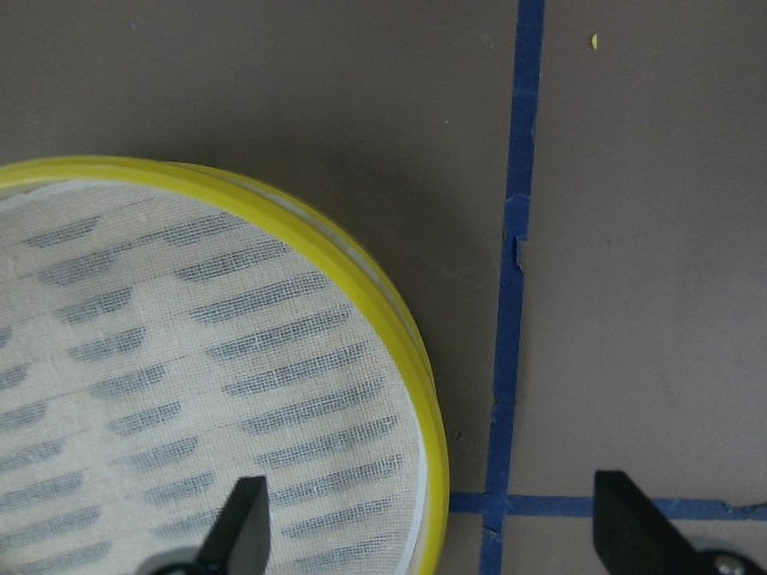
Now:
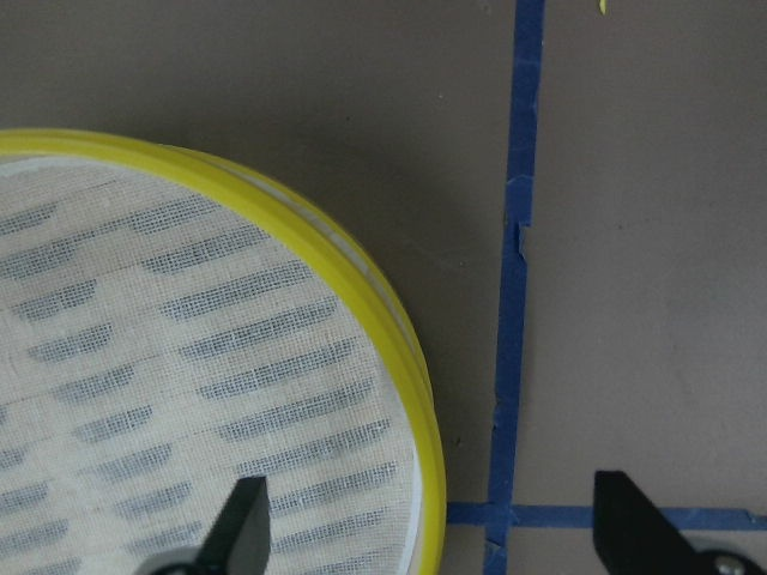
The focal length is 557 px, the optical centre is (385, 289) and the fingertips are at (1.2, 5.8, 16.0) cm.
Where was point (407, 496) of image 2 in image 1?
[412, 485]
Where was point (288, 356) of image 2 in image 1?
[306, 357]
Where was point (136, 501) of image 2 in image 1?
[164, 489]
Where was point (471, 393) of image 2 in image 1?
[471, 392]
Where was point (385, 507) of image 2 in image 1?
[392, 495]
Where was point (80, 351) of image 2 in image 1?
[117, 352]
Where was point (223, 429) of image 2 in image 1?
[245, 423]
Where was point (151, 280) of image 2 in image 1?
[183, 288]
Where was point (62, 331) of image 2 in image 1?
[101, 333]
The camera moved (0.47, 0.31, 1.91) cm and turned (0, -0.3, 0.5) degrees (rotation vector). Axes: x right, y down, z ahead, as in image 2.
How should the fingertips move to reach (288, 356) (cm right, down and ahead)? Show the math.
Match in image 1: (306, 357)
Lens distortion: small
Without the rotation = (306, 357) rotated by (0, 0.3, -0.5) degrees = (310, 358)
Parallax in x = 310 − 288 = 22 px
Pixels from centre = 310 − 385 = -75 px
Depth = (focal length × move right − pixels from centre × move ahead) / parallax = (557 × 0.47 − (-75) × 1.91) / 22 = (261.79 − (-143.25)) / 22 = 405.04 / 22 = 18.4 cm
Right of the camera = (x − centre x) × depth / focal length = (288 − 385) × 18.4 / 557 = -3.2 cm
Down from the camera = (y − centre y) × depth / focal length = (356 − 289) × 18.4 / 557 = 2.2 cm
Offset = (right, down, depth) − fingertips = (-3.2, 2.2, 18.4) − (1.2, 5.8, 16.0) = (-4.4, -3.6, 2.4) cm
Between the fingers? no
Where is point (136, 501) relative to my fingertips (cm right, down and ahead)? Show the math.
Match in image 1: (164, 489)
Lens distortion: small
Without the rotation = (164, 489) rotated by (0, 0.3, -0.5) degrees = (169, 490)
Parallax in x = 169 − 136 = 33 px
Pixels from centre = 169 − 385 = -216 px
Depth = (focal length × move right − pixels from centre × move ahead) / parallax = (557 × 0.47 − (-216) × 1.91) / 33 = (261.79 − (-412.56)) / 33 = 674.35 / 33 = 20.4 cm
Right of the camera = (x − centre x) × depth / focal length = (136 − 385) × 20.4 / 557 = -9.1 cm
Down from the camera = (y − centre y) × depth / focal length = (501 − 289) × 20.4 / 557 = 7.8 cm
Offset = (right, down, depth) − fingertips = (-9.1, 7.8, 20.4) − (1.2, 5.8, 16.0) = (-10.3, 2.0, 4.4) cm
Between the fingers? no
